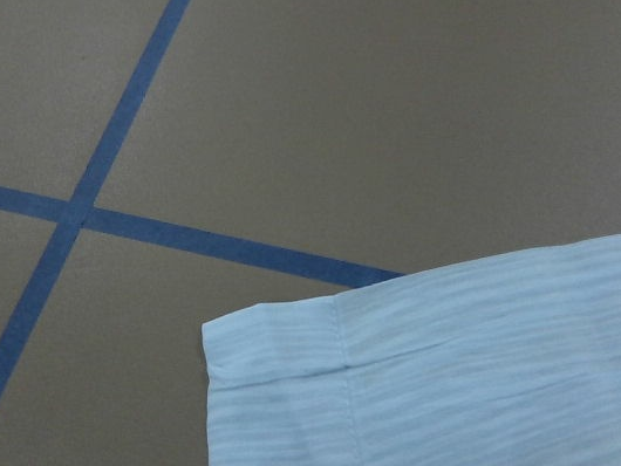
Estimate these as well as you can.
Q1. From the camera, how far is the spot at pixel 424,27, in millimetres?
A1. The distance from the camera to the spot at pixel 424,27 comes out to 261 millimetres.

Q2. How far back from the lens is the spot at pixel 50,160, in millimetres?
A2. The depth of the spot at pixel 50,160 is 227 millimetres.

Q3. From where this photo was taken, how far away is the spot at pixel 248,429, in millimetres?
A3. Relative to the camera, the spot at pixel 248,429 sits at a depth of 175 millimetres.

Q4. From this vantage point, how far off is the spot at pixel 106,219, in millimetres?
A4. The z-distance from the camera to the spot at pixel 106,219 is 214 millimetres.

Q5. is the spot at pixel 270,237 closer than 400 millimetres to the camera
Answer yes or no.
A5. Yes.

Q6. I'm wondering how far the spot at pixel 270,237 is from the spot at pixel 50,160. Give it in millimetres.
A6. The spot at pixel 50,160 and the spot at pixel 270,237 sit about 101 millimetres from each other.

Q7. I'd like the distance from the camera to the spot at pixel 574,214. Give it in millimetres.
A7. The spot at pixel 574,214 sits 213 millimetres from the camera.

